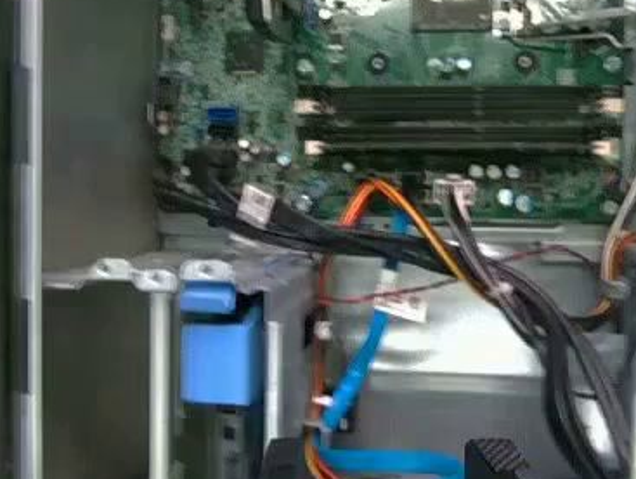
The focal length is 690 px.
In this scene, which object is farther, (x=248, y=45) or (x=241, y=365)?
(x=248, y=45)

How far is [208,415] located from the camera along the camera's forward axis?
0.239 m

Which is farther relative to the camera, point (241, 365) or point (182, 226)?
point (182, 226)

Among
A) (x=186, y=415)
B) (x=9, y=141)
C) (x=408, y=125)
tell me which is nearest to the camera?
(x=9, y=141)

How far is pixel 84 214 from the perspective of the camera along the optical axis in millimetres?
260

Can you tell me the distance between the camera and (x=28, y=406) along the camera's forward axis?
0.742 feet

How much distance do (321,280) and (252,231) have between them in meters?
0.040

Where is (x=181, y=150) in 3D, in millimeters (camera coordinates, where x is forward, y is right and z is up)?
(369, -73, 48)

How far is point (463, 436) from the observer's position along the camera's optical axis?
1.237ft

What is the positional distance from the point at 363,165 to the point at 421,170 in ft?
0.101

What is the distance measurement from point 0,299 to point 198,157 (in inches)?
6.26

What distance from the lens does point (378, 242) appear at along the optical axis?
304 mm

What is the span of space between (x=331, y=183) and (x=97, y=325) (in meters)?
0.140

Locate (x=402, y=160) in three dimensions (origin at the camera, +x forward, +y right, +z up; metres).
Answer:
(0.352, 0.044, 0.041)

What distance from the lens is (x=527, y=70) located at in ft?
1.130

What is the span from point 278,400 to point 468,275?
0.110 m

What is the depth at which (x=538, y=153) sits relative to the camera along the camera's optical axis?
340 mm

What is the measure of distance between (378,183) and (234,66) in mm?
100

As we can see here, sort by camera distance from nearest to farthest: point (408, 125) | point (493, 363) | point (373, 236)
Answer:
point (373, 236) → point (408, 125) → point (493, 363)

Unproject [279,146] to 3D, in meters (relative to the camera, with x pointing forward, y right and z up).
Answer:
(0.364, -0.020, 0.049)

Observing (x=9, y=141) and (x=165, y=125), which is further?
(x=165, y=125)

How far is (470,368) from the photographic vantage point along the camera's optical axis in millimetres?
376

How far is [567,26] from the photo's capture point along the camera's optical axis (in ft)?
1.109
